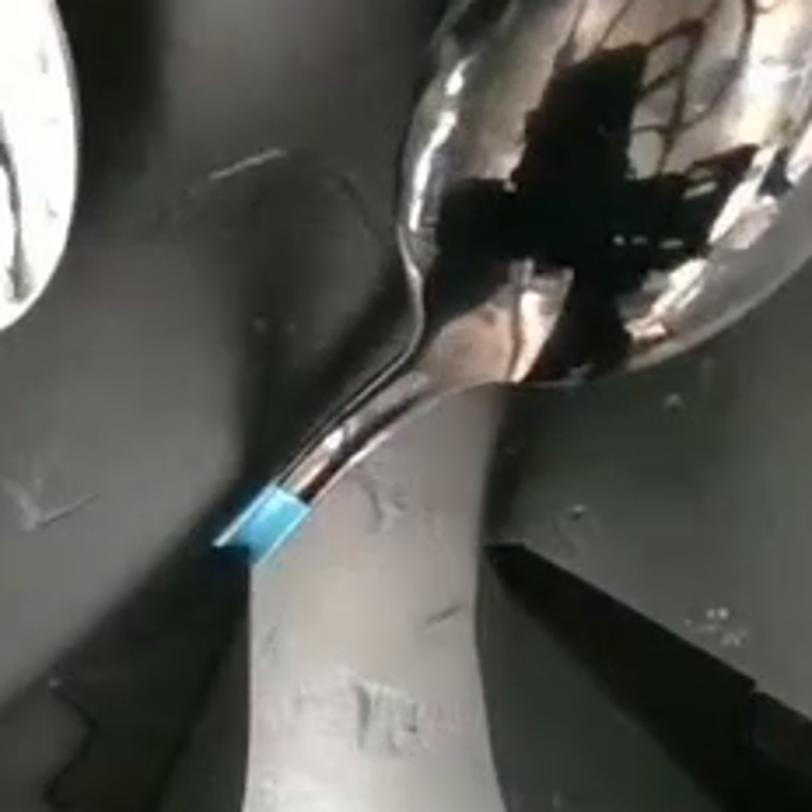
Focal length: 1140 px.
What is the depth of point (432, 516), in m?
0.11
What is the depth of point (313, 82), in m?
0.10
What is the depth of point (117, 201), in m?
0.10
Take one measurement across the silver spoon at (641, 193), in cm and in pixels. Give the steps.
True span ≈ 3.6 cm
Edges: (453, 5), (755, 307)
Span in the image = √((755 - 453)² + (307 - 5)²) = 427 px
